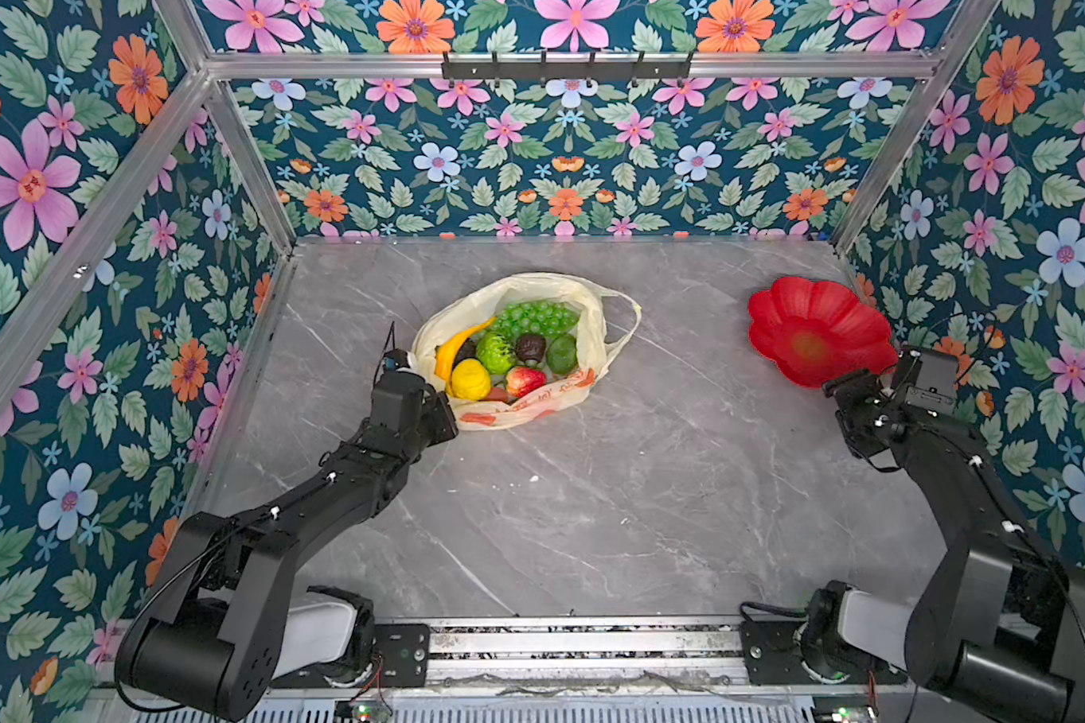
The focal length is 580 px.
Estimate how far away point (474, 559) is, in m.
0.838
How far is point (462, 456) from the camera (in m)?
0.932
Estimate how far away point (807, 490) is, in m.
0.892
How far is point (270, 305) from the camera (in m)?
1.186
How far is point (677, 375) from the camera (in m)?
1.032
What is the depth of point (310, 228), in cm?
125.7
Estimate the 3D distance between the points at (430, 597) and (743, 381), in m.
0.611
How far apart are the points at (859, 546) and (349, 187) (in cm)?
107.2
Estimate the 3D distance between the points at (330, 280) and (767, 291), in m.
0.850
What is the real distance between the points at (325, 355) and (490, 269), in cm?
35.3
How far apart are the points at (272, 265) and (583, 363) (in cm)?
71.6
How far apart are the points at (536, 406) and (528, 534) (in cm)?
18.9
